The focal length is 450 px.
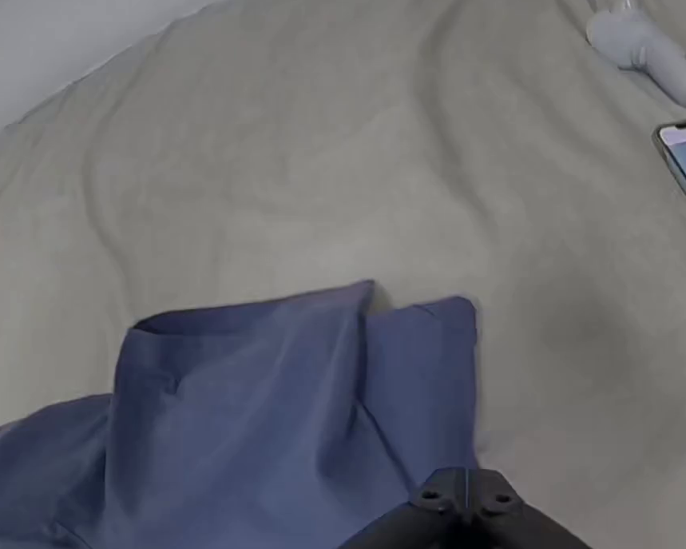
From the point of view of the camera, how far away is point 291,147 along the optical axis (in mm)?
382

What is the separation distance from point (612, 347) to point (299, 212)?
228 mm

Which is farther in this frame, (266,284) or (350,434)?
(266,284)

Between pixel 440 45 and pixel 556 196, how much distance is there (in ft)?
0.75

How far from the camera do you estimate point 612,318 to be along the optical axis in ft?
0.65

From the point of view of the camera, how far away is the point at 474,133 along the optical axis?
30.8 cm

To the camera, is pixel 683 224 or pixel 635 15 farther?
pixel 635 15

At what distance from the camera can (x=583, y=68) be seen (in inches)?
11.99

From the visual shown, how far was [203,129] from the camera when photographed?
472mm

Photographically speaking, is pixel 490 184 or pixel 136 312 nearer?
pixel 490 184

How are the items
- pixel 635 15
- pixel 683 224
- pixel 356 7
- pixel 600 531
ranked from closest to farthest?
pixel 600 531, pixel 683 224, pixel 635 15, pixel 356 7

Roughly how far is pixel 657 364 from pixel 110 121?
73.8 centimetres

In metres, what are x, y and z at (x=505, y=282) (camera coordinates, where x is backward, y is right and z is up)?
(-0.234, 0.088, -0.004)

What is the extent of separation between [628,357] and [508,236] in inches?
3.91

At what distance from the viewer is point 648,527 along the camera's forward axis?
0.14 metres

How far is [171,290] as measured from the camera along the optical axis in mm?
339

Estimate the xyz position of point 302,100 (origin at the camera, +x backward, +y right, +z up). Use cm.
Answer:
(-42.4, -4.5, 16.7)

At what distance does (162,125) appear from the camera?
526mm

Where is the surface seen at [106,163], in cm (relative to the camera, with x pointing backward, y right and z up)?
(-53.3, -30.8, 13.6)

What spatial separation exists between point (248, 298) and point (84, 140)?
536mm

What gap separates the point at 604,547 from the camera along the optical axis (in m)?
0.15

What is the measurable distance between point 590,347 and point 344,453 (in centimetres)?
13.2

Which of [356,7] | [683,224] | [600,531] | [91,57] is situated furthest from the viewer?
[91,57]
